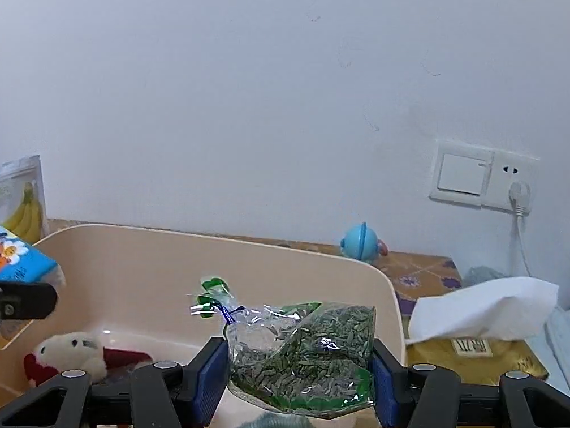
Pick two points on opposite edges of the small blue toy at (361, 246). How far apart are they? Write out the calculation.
Real size ≈ 5.0 cm
Edge pixels: (348, 230), (373, 260)
Size in the image = sqrt((373 - 348)^2 + (260 - 230)^2) = 39 px
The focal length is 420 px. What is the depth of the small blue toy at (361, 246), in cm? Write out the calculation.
Depth = focal length * real size / size in the image = 420 * 5.0 / 39 = 53.8 cm
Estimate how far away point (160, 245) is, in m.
0.358
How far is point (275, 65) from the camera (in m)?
0.530
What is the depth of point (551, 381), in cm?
35.9
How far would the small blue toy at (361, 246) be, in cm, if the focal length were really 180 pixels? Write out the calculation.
Depth = focal length * real size / size in the image = 180 * 5.0 / 39 = 23.1 cm
